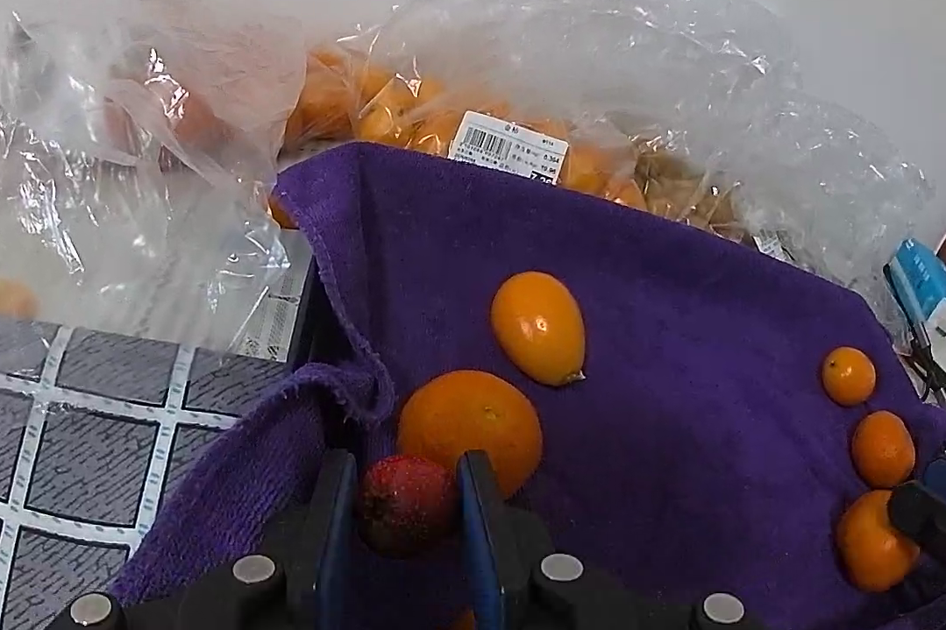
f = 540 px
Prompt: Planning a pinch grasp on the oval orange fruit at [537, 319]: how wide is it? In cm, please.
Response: About 3.0 centimeters.

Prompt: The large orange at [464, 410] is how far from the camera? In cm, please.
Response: About 13.7 centimeters.

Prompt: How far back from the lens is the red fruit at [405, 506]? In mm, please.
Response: About 103 millimeters.

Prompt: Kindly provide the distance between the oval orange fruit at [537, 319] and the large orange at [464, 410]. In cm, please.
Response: About 5.5 centimeters.

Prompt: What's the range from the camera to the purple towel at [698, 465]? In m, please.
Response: About 0.176 meters.

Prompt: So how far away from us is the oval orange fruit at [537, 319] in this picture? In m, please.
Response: About 0.177 meters.

